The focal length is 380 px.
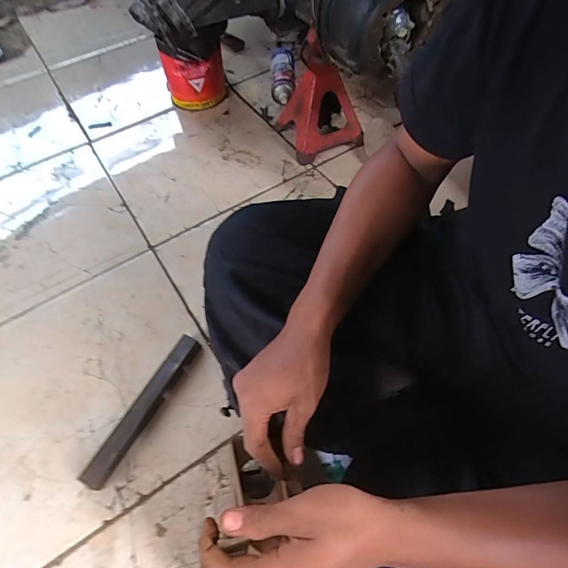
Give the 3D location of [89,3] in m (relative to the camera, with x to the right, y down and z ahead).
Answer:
(-0.642, -0.927, 1.245)

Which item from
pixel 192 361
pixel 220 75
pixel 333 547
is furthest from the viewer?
pixel 220 75

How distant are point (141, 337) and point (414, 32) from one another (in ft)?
2.11

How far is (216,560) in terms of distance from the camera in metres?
0.28

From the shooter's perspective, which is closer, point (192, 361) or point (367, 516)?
point (367, 516)

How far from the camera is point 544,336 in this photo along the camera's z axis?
33.0cm

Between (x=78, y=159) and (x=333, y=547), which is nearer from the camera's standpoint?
(x=333, y=547)

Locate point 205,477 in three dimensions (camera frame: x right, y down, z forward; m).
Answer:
(-0.111, 0.274, 0.535)

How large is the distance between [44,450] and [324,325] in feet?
1.58

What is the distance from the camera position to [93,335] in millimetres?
651

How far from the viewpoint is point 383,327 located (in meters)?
0.46

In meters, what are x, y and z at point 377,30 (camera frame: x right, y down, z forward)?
(0.130, -0.352, 0.524)

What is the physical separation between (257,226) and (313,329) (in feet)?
0.51

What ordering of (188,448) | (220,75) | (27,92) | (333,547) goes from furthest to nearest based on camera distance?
1. (27,92)
2. (220,75)
3. (188,448)
4. (333,547)

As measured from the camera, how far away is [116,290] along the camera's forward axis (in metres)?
0.69

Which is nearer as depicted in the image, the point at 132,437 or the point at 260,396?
the point at 260,396

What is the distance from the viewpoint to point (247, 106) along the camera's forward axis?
0.95 metres

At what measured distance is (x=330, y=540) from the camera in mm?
266

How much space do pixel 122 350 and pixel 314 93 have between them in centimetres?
59.8

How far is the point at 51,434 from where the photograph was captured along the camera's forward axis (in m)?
0.57

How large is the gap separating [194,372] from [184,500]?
0.18 meters

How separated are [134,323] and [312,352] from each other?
42.0cm

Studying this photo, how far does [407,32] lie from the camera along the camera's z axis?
1.792 feet
